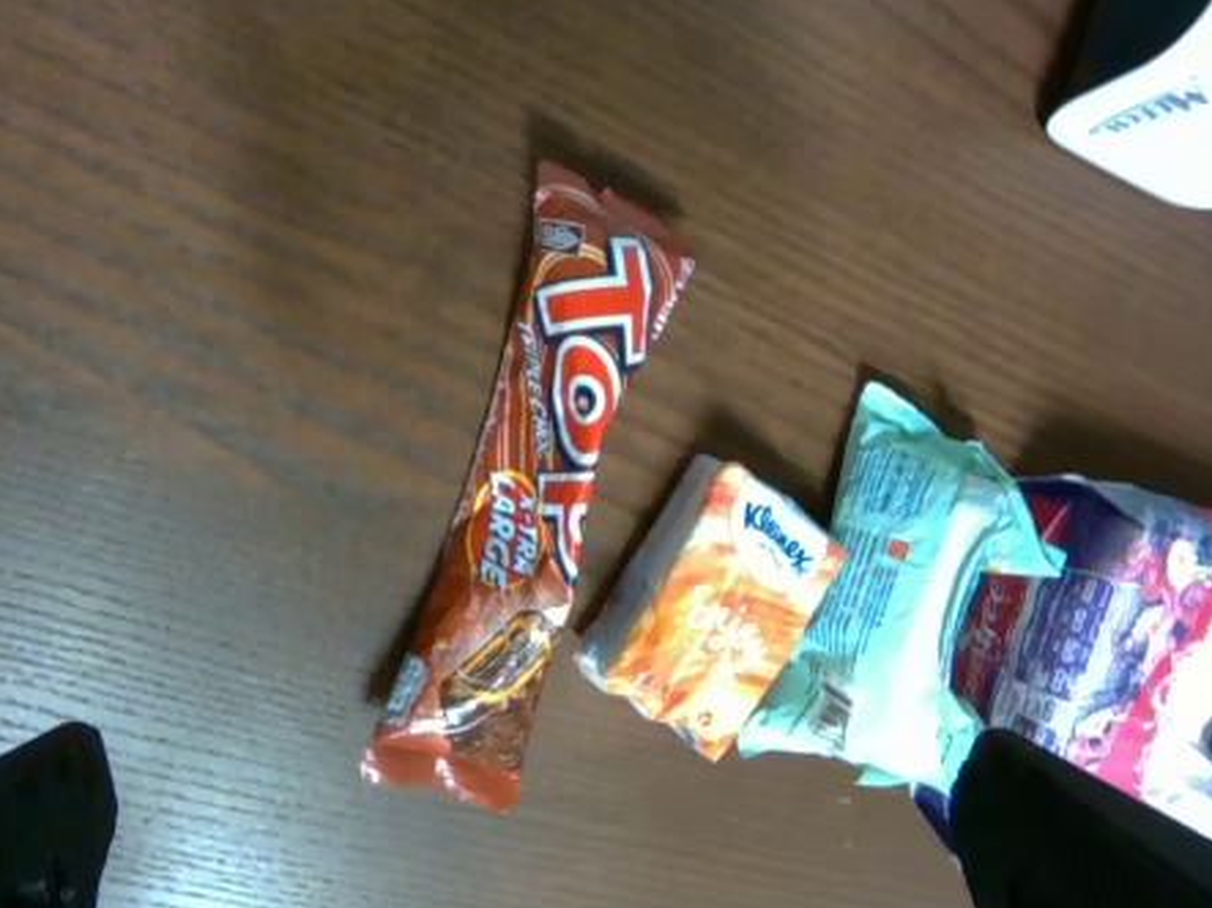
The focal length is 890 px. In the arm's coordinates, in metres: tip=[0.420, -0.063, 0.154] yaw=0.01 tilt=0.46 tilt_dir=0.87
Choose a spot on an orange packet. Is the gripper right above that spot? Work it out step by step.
Orange packet: at (699, 627)
Where the gripper would land: (343, 526)
Gap right in the picture ≈ 0.092 m
Gap up in the picture ≈ -0.027 m
Picture right, in the arm's axes = (cos(yaw), sin(yaw)) = (cos(0.01), sin(0.01)) = (1.000, 0.010)
Picture up, in the arm's axes = (-sin(yaw), cos(yaw)) = (-0.010, 1.000)
Move = gap right × picture right + gap up × picture up = 0.092 × (1.000, 0.010) + (-0.027) × (-0.010, 1.000) = (0.092, -0.026) m
Target = tip + move = (0.420, -0.063) + (0.092, -0.026) = (0.512, -0.089) m
Distance to move = √(0.092² + (-0.026)²) = 0.096 m
Lined up (within 0.02 m)? 0.096 ≥ 0.02, so no
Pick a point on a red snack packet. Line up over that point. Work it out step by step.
Red snack packet: at (608, 272)
Where the gripper would land: (343, 526)
Gap right in the picture ≈ 0.063 m
Gap up in the picture ≈ 0.068 m
Picture right, in the arm's axes = (cos(yaw), sin(yaw)) = (cos(0.01), sin(0.01)) = (1.000, 0.010)
Picture up, in the arm's axes = (-sin(yaw), cos(yaw)) = (-0.010, 1.000)
Move = gap right × picture right + gap up × picture up = 0.063 × (1.000, 0.010) + 0.068 × (-0.010, 1.000) = (0.062, 0.069) m
Target = tip + move = (0.420, -0.063) + (0.062, 0.069) = (0.482, 0.006) m
Distance to move = √(0.062² + 0.069²) = 0.093 m
Lined up before moving (within 0.02 m)? 0.093 ≥ 0.02, so no
